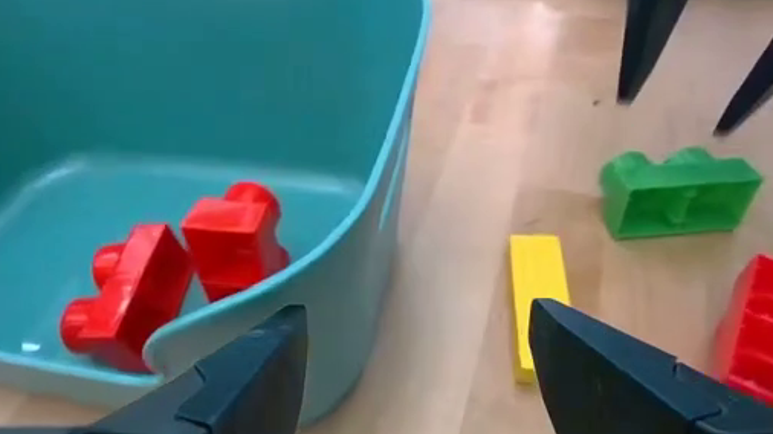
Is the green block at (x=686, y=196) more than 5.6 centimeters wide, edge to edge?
No.
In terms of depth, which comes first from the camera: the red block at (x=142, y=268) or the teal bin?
The red block.
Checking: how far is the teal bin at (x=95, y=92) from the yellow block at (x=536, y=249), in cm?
25.9 centimeters.
